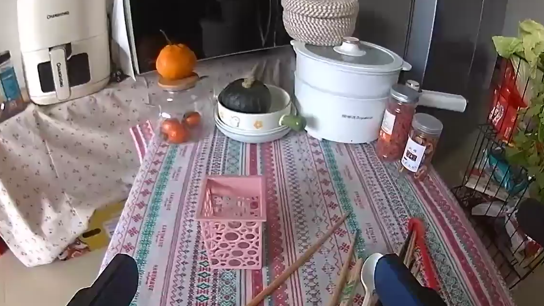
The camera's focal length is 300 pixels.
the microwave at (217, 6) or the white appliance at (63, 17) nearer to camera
white appliance
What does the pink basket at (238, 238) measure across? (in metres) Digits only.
0.074
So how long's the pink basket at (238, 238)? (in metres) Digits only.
0.120
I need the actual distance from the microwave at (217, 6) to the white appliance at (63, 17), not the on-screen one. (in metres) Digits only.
0.369
